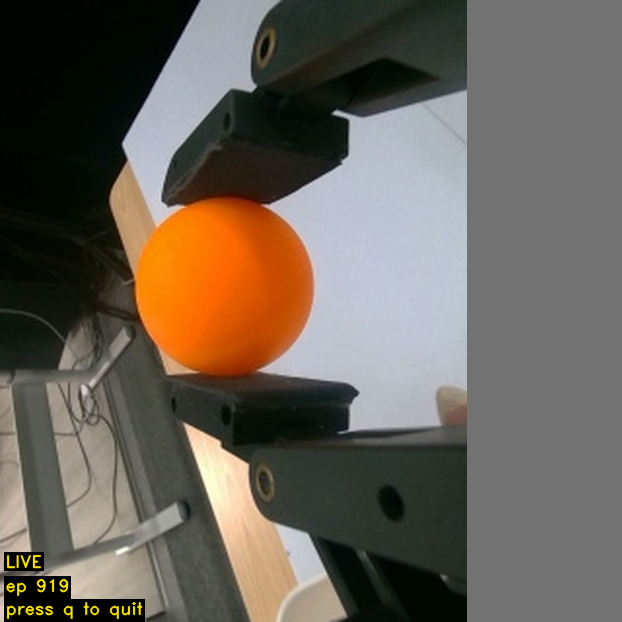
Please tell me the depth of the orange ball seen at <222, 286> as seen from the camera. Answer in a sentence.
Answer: The orange ball seen at <222, 286> is at a depth of 0.10 meters.
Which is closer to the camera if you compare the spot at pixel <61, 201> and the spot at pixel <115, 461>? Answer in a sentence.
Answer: Of the two, the spot at pixel <61, 201> and the spot at pixel <115, 461>, the one nearest the camera is the spot at pixel <61, 201>.
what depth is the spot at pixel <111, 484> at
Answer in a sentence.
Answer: Seen from the camera, the spot at pixel <111, 484> lies at a depth of 1.98 meters.
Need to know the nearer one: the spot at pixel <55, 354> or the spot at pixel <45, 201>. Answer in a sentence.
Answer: Between the spot at pixel <45, 201> and the spot at pixel <55, 354>, the nearer to the camera turns out to be the spot at pixel <45, 201>.
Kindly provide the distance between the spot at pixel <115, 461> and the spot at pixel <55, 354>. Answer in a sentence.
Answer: The actual distance between the spot at pixel <115, 461> and the spot at pixel <55, 354> is close to 0.60 meters.
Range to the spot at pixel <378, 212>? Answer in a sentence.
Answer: The spot at pixel <378, 212> has a depth from the camera of 0.33 meters.
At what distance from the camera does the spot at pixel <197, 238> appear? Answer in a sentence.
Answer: Looking through the camera, the spot at pixel <197, 238> is about 0.10 meters away.
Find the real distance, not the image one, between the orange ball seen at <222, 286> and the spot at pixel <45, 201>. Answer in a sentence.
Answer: The orange ball seen at <222, 286> and the spot at pixel <45, 201> sit about 1.66 meters from each other.
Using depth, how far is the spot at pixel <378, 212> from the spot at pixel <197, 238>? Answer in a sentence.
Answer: The spot at pixel <378, 212> and the spot at pixel <197, 238> are 0.27 meters apart.
